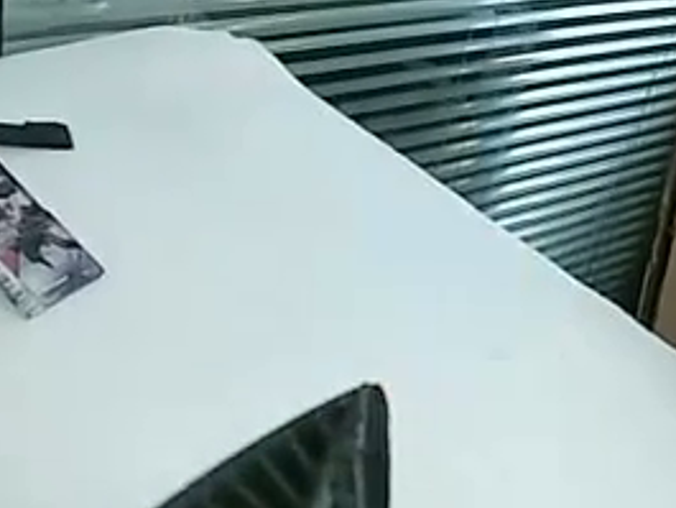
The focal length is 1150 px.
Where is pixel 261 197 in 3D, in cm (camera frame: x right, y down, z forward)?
(-4.2, -3.1, 65.0)

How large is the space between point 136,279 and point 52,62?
24.3 cm

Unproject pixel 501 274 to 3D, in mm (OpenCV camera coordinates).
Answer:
(89, 11, 625)

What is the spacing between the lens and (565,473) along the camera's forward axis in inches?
19.53

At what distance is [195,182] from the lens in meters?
0.651

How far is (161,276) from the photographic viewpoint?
572mm

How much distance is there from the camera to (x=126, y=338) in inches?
20.75

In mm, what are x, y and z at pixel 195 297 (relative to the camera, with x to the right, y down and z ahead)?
(-68, 21, 562)

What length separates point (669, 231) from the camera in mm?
1246

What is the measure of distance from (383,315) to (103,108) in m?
0.242

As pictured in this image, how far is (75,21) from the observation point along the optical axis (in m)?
0.793

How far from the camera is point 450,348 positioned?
22.05 inches

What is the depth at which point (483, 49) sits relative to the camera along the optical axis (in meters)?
1.068

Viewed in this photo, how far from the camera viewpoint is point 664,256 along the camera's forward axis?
49.70 inches

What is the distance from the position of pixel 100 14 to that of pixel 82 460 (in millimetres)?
424

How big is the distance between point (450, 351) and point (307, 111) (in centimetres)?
25.1

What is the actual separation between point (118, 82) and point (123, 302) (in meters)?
0.234
